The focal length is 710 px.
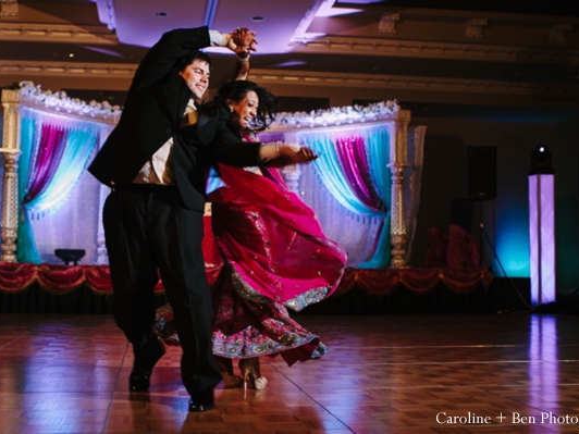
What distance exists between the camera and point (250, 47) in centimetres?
251

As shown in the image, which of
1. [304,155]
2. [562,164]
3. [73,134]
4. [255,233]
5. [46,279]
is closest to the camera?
[304,155]

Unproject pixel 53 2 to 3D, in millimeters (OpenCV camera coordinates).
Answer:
(-2817, -2563, 8502)

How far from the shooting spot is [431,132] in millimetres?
10878

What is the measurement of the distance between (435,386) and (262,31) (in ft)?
20.2

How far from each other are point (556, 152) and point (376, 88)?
3344 mm

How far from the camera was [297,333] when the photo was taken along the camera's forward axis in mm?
2806

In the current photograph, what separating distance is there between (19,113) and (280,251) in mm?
6316

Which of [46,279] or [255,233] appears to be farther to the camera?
[46,279]

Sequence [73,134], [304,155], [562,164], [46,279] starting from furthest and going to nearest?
[562,164]
[73,134]
[46,279]
[304,155]

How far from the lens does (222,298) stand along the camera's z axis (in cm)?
285

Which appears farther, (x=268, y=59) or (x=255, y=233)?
(x=268, y=59)

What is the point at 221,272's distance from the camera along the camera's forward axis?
9.56 ft

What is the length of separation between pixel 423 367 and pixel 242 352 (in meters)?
1.06

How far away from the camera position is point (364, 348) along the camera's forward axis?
4.29m

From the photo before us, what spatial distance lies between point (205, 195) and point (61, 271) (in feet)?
17.9

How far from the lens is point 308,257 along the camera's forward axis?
2.83 m

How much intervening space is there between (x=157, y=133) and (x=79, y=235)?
7.08 metres

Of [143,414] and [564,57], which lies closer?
[143,414]

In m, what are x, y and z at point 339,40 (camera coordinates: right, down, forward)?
(0.62, -2.22, 8.89)

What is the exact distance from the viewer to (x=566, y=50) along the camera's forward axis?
9.24 metres

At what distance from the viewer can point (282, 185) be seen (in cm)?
286

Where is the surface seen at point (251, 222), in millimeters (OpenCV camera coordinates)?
(-150, 22, 2829)
